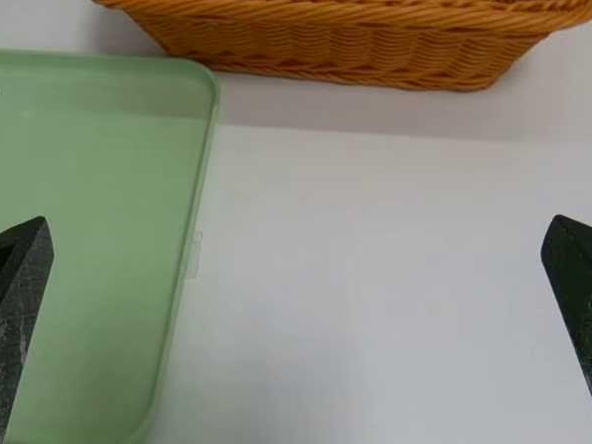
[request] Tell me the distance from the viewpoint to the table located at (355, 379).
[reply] 0.331 meters
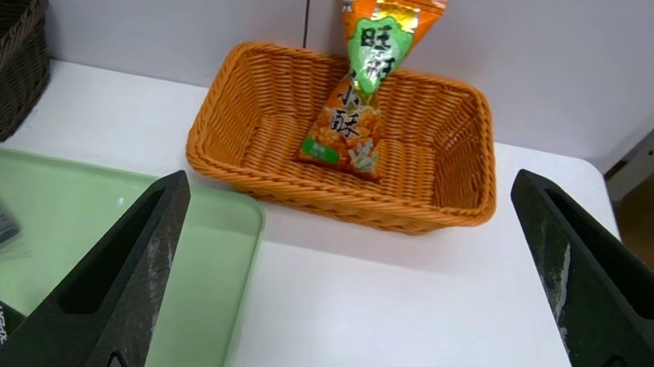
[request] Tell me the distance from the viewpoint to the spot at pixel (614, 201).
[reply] 0.943 meters
